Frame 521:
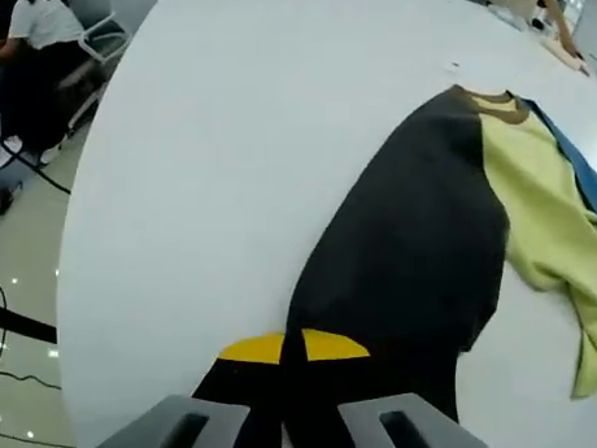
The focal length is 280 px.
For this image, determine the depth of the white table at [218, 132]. About 216 millimeters
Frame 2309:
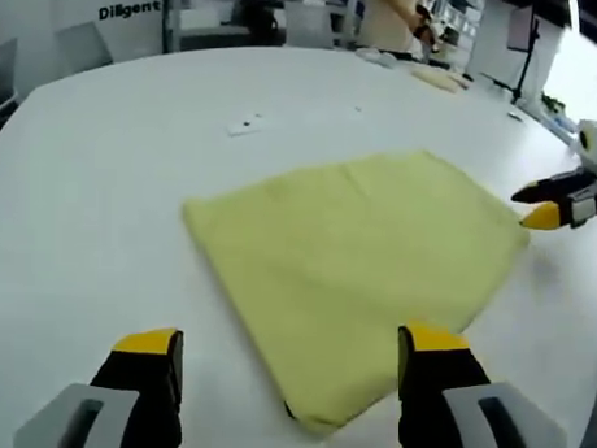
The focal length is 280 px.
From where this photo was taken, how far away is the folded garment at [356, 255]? About 221 millimeters
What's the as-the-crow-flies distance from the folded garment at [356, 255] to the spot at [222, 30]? About 1963 millimeters
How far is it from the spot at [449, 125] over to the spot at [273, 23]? About 1767 millimeters
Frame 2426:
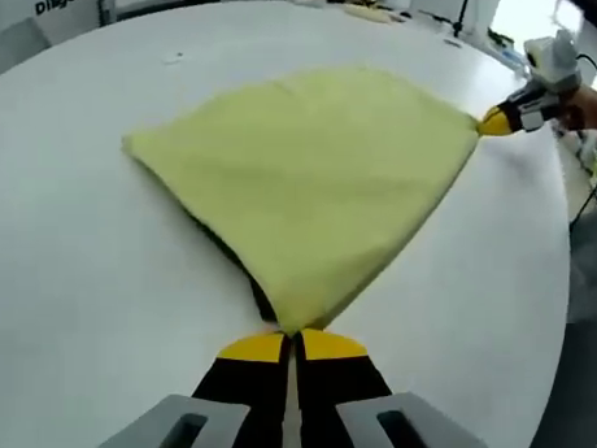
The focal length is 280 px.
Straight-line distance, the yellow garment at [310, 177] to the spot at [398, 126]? About 145 millimeters
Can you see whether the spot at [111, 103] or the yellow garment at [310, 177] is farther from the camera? The spot at [111, 103]
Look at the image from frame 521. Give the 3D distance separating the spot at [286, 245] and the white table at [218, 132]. About 118 millimeters
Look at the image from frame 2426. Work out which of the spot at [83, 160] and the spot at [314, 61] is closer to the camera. The spot at [83, 160]
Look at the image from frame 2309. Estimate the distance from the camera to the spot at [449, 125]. About 529 millimeters
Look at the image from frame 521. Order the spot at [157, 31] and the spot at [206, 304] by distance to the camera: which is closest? The spot at [206, 304]
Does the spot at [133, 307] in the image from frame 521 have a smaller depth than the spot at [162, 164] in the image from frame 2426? Yes
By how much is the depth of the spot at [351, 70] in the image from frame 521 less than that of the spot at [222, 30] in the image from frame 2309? 1248 millimeters
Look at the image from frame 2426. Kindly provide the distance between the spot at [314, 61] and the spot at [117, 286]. About 390 millimeters
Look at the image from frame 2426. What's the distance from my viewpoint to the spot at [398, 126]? About 266 millimeters
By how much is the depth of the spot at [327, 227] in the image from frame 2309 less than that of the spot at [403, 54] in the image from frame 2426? 282 millimeters
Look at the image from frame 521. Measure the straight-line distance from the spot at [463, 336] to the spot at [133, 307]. About 202 millimeters
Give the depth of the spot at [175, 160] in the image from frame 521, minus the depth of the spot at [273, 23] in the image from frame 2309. -1452 millimeters
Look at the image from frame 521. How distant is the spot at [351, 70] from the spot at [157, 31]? About 359 millimeters
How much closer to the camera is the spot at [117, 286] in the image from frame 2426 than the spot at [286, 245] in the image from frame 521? 43 millimeters
